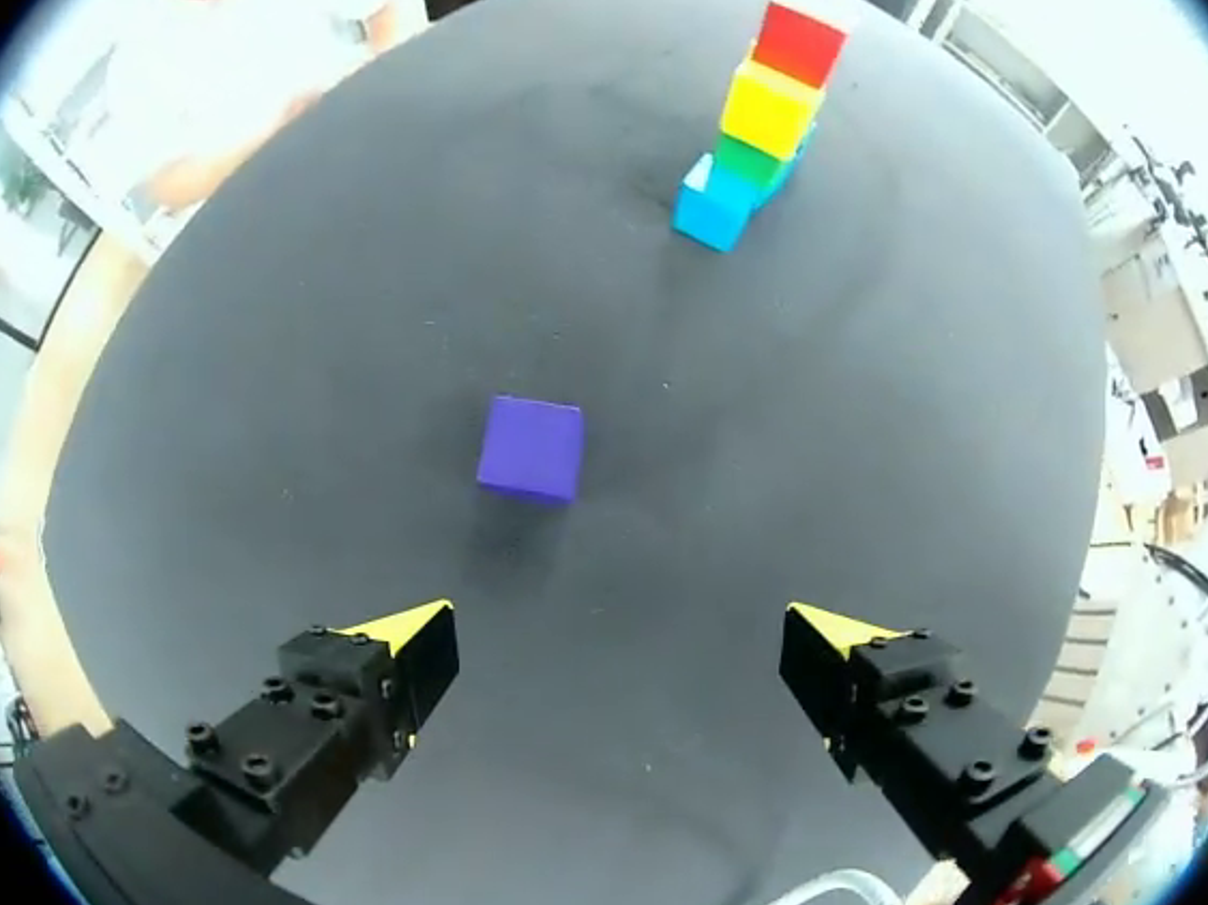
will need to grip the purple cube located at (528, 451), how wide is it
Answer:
3.3 centimetres.
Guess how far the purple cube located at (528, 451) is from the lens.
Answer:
14.2 centimetres.
